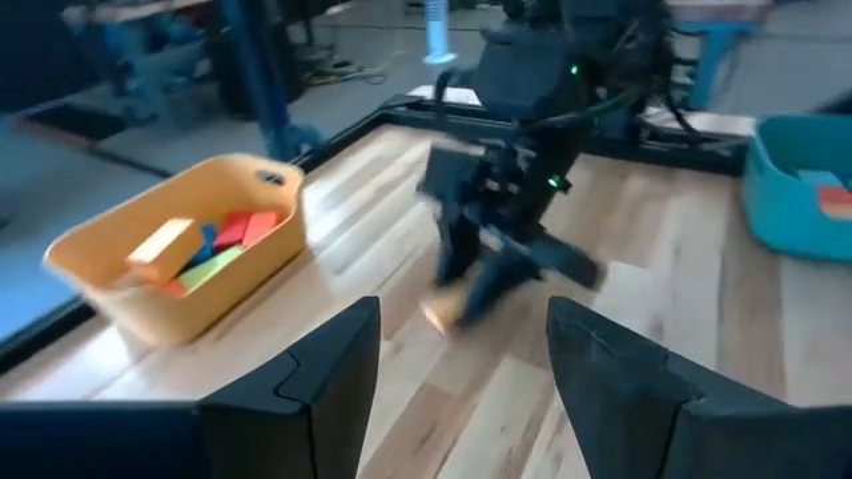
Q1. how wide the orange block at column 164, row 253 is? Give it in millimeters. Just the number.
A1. 39

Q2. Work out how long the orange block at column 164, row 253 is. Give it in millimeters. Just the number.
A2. 69

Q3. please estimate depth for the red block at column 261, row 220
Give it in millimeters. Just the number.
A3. 455

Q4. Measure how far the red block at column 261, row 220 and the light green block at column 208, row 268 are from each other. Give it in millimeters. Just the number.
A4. 78

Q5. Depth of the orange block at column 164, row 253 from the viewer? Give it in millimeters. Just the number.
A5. 381

